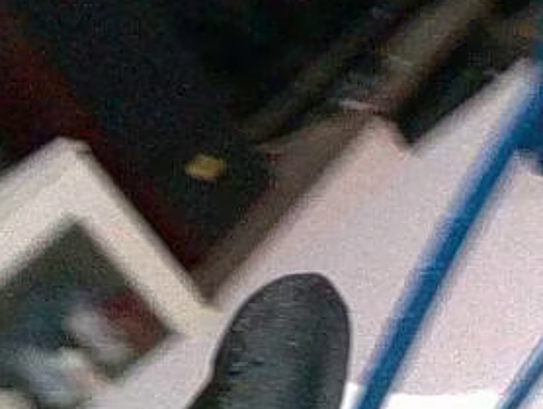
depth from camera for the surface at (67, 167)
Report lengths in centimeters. ~111.2 cm.
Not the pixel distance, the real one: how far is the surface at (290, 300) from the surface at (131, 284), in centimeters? ~107.8 cm.
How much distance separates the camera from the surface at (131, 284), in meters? ~1.147 m.
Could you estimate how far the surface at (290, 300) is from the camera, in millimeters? ~91 mm.
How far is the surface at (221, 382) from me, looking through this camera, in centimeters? ~7.5 cm.
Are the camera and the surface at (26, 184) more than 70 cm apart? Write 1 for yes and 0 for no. 1
